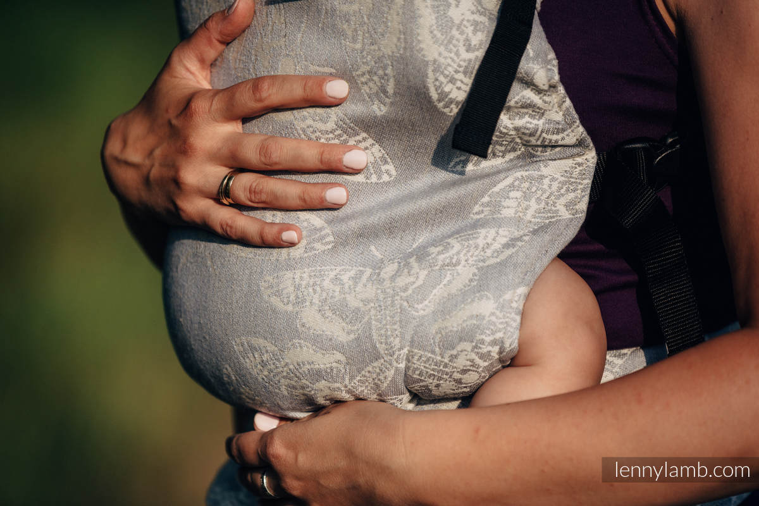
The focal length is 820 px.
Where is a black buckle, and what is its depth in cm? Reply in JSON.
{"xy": [651, 159], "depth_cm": 52.2}
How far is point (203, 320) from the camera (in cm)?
54.8
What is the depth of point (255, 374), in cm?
53.4
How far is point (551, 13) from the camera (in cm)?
53.7
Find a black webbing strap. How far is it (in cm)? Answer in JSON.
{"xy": [651, 231], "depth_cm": 52.7}
